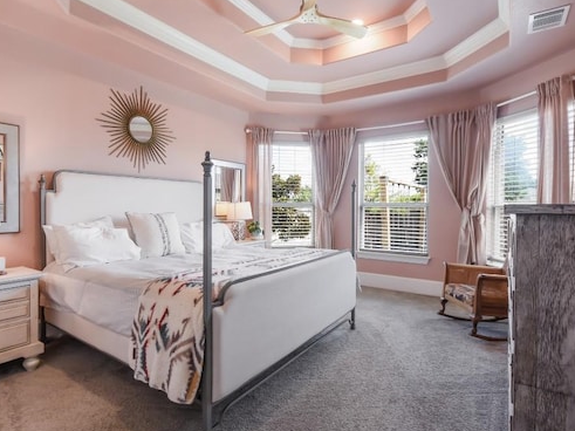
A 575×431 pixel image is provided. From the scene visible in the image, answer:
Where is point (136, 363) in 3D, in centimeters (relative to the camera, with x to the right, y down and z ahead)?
(-89, 86, 187)

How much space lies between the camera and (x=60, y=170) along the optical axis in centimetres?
300

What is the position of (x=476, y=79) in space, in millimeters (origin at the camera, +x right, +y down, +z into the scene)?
(2237, -1635, 3976)

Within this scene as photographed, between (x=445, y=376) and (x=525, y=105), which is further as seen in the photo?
(x=525, y=105)

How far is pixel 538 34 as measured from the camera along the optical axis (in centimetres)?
298

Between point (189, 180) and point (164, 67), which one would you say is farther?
point (189, 180)

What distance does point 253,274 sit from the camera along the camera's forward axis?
2.00m

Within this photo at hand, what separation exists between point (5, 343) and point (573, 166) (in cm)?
501

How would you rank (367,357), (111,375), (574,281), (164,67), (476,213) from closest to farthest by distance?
1. (574,281)
2. (111,375)
3. (367,357)
4. (164,67)
5. (476,213)

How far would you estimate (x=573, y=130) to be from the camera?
3.25m

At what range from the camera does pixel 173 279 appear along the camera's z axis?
1935 mm

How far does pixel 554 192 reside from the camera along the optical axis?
10.8 ft

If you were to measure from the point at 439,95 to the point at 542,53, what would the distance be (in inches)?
50.3

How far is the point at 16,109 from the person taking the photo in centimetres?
269

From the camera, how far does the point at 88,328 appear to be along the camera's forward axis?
90.4 inches

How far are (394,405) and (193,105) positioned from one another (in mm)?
3991

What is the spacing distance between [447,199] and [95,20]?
14.8ft

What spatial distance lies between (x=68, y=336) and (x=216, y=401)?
2.08 metres

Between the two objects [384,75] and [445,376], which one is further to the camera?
[384,75]

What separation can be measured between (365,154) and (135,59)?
139 inches

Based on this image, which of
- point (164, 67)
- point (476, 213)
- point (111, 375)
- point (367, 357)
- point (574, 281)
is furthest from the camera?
point (476, 213)

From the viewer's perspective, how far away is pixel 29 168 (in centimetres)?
279

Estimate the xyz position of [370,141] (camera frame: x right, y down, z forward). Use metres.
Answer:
(1.30, -1.19, 5.21)
